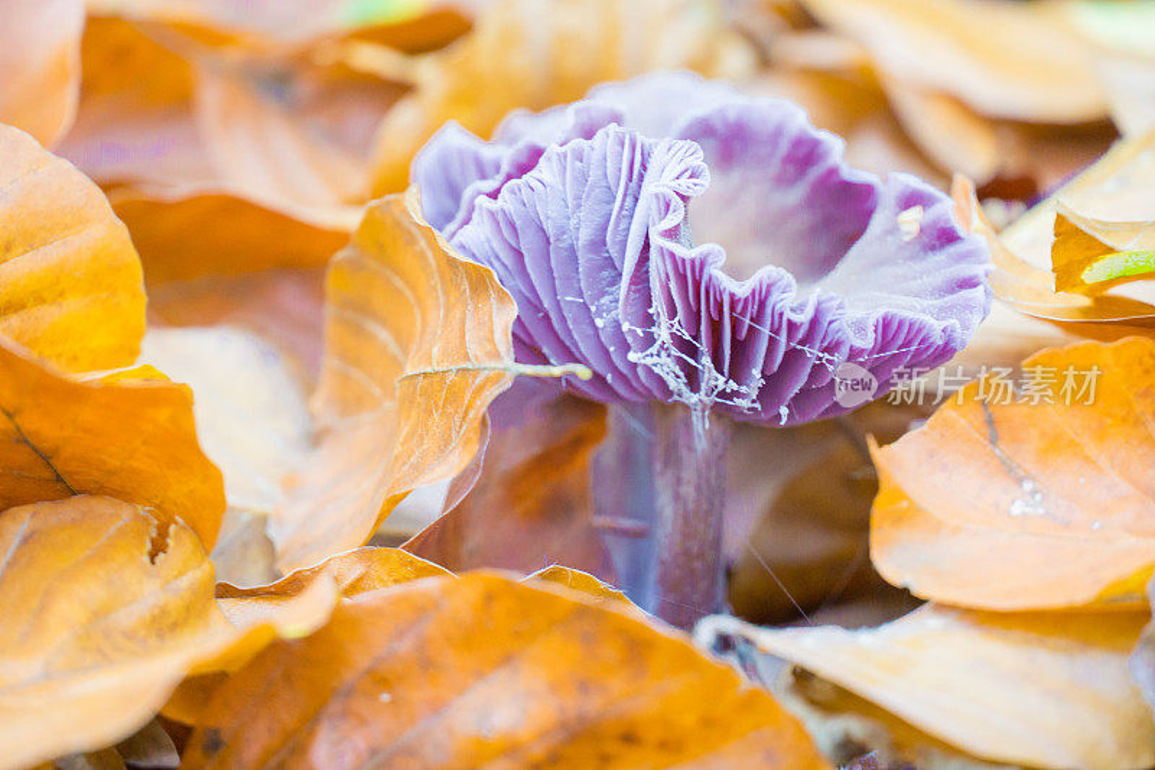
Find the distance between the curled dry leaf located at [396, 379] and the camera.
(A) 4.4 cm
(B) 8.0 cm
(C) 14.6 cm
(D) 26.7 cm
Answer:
(C)
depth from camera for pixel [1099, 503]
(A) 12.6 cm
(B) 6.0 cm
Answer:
(A)
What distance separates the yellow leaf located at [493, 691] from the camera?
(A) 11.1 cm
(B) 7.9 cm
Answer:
(A)
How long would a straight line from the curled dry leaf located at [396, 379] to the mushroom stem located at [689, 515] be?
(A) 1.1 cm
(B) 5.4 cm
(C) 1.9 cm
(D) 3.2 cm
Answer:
(D)
